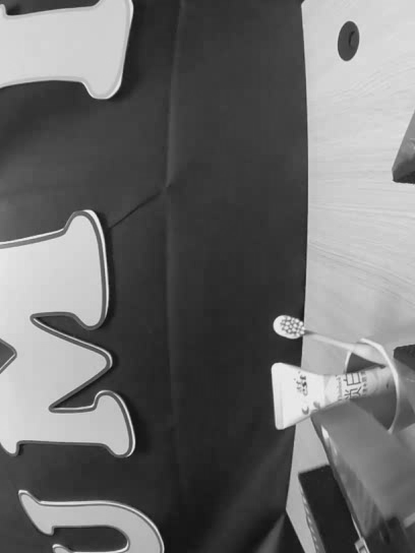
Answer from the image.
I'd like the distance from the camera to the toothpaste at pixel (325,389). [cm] The camera is 20.6 cm from the toothpaste at pixel (325,389).
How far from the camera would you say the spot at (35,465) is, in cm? 40.9 cm, roughly.
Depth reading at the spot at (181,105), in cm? Its depth is about 38.6 cm.
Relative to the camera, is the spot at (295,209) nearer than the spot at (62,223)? nope
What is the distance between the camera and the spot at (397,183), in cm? Around 25.9 cm.
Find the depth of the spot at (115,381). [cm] Roughly 42.8 cm from the viewpoint.
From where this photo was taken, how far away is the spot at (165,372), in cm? It's about 45.2 cm away.
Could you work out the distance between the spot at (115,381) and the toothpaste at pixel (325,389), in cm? I'd say 33.3 cm.
